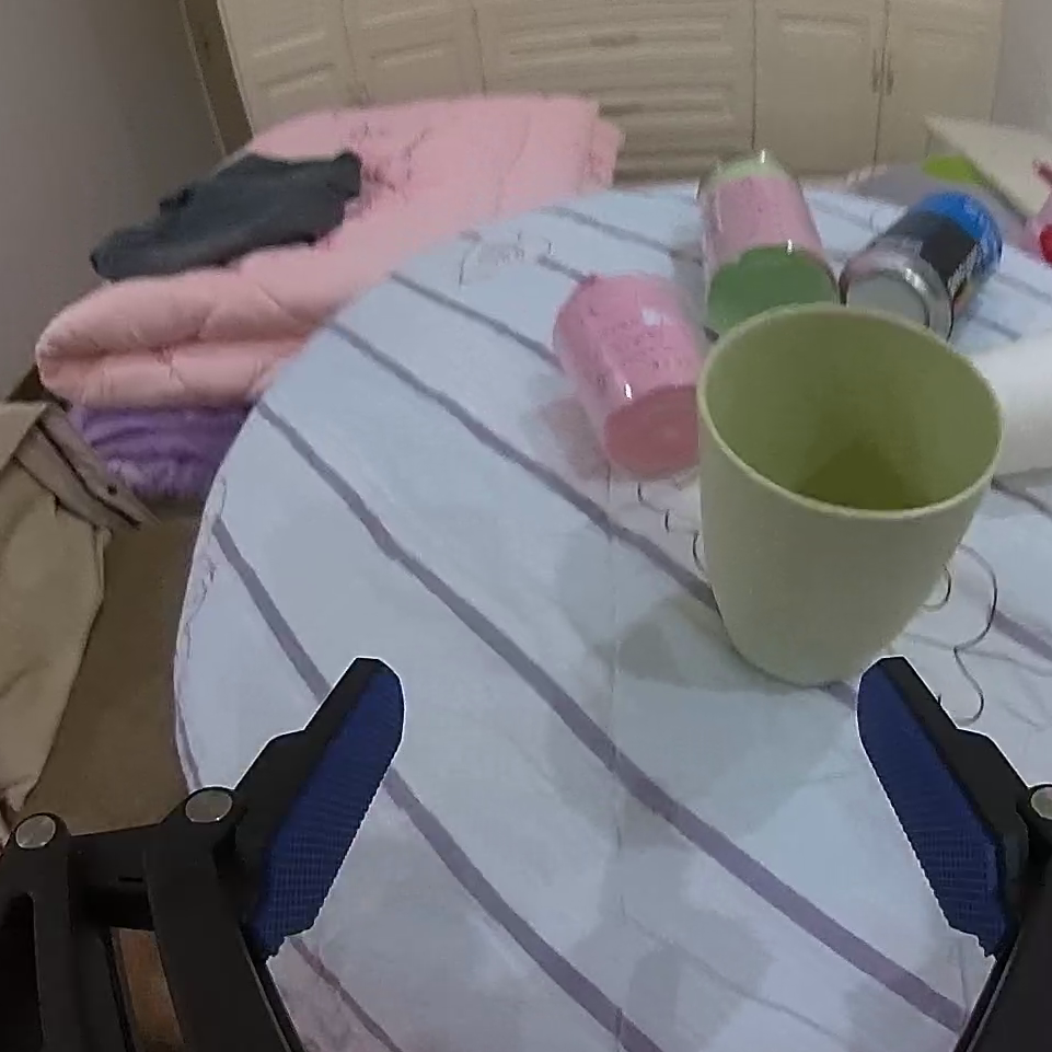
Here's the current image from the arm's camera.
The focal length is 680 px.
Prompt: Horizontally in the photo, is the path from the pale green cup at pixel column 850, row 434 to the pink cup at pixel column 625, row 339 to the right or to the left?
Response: Left.

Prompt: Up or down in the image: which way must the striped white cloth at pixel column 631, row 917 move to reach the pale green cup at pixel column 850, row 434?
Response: Up.

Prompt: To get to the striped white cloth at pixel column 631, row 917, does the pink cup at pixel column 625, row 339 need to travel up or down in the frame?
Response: Down.

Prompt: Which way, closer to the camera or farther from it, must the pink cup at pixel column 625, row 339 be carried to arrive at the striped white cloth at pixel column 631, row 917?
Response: Closer.

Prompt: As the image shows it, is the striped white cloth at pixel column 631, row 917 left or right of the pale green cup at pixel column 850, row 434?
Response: Left.

